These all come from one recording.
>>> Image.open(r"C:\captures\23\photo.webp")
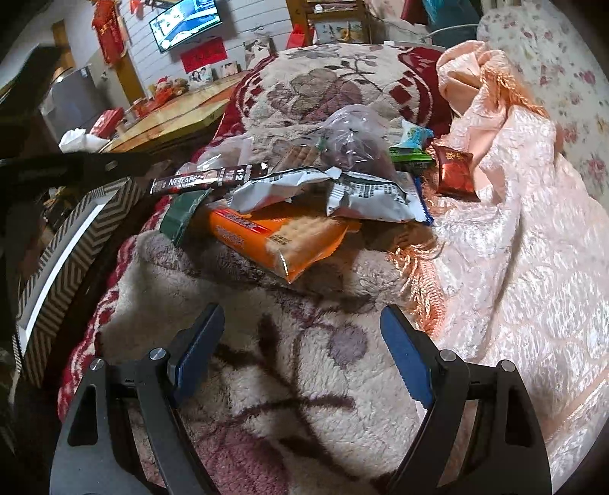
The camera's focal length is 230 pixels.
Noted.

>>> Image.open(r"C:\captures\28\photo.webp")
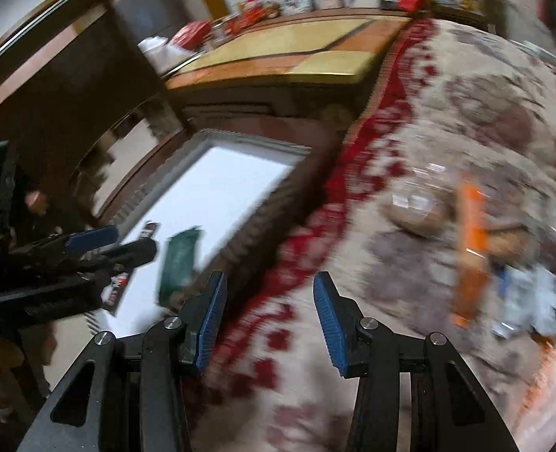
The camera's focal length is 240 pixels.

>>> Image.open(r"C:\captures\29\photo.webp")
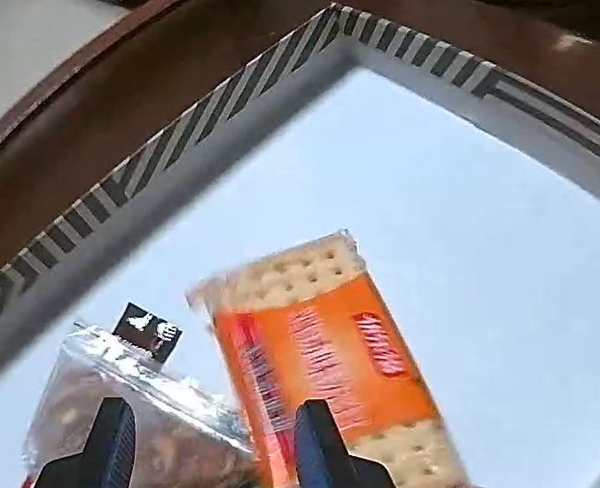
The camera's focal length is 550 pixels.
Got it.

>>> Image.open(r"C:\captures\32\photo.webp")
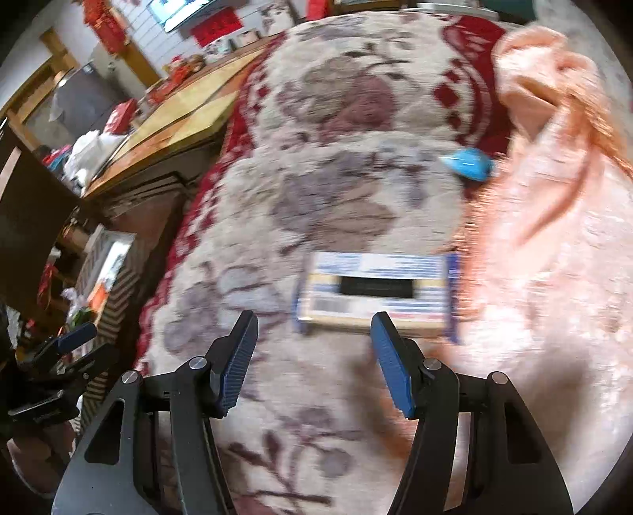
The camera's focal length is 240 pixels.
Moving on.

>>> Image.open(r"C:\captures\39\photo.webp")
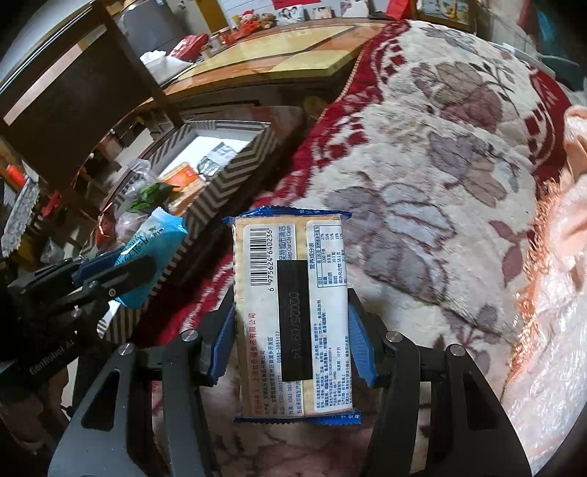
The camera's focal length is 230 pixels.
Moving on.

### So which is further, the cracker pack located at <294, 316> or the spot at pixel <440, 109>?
spot at pixel <440, 109>

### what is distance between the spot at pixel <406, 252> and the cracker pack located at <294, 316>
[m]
0.113

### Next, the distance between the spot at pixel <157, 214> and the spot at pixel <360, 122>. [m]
0.284

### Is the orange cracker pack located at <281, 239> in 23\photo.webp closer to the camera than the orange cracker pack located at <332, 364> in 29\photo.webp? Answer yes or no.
yes

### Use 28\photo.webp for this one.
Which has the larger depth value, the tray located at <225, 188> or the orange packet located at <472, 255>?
tray

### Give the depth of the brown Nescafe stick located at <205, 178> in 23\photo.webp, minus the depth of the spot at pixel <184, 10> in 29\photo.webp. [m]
-0.173

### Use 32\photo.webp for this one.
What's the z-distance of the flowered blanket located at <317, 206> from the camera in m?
0.239

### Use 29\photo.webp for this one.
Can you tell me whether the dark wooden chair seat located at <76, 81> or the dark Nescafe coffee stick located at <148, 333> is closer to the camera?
dark Nescafe coffee stick

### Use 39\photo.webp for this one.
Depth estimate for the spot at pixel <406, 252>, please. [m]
0.163

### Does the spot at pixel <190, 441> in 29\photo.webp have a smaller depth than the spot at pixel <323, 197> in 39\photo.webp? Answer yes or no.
yes

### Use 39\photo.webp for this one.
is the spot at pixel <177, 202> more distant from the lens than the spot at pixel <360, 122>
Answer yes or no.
no

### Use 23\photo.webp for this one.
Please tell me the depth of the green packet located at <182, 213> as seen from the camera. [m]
0.175

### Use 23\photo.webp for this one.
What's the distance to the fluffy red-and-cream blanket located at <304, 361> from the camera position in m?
0.126

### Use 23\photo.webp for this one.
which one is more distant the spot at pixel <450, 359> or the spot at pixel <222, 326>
spot at pixel <222, 326>

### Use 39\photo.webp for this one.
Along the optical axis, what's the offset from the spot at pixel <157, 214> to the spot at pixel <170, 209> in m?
0.090

